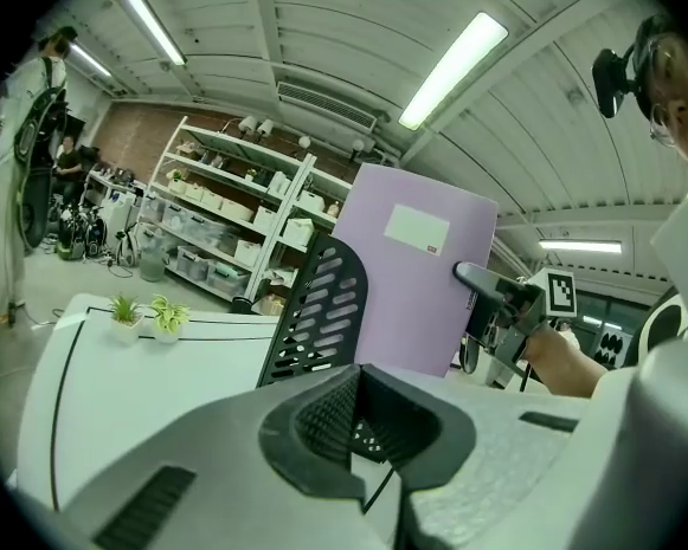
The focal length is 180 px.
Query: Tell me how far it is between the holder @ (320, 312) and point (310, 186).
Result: About 104.3in, straight-line.
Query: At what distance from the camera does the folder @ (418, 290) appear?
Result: 9.1in, roughly.
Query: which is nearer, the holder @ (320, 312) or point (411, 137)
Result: The holder @ (320, 312) is nearer the lens.
